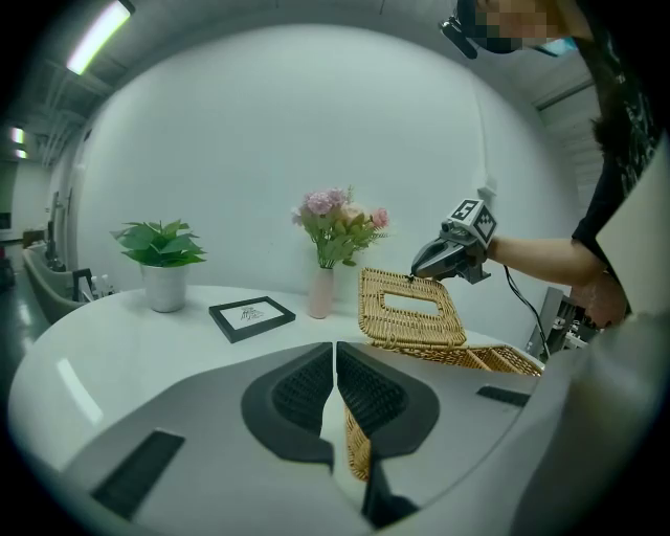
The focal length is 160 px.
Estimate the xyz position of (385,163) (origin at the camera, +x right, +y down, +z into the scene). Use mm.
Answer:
(174, -359, 483)

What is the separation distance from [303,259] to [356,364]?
1.505 ft

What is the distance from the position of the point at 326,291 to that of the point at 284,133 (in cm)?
55.9

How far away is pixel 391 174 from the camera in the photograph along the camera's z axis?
0.489 m

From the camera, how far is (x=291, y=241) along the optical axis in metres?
0.506

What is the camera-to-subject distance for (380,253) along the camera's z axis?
0.529 meters

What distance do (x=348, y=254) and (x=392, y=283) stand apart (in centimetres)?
14.7

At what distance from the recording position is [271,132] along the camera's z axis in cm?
44.4

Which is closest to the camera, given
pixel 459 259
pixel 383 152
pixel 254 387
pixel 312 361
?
pixel 254 387

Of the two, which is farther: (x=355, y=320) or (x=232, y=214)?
(x=232, y=214)

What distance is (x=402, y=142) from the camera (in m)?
0.471

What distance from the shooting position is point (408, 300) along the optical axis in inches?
21.91

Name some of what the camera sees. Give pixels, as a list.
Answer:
- raised lid [410, 309]

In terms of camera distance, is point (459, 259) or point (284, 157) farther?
point (284, 157)

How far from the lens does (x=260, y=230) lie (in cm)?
49.5

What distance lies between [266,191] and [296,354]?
0.539 meters

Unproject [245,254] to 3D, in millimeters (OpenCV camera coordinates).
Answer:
(-312, -40, 503)

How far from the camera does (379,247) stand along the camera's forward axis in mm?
526
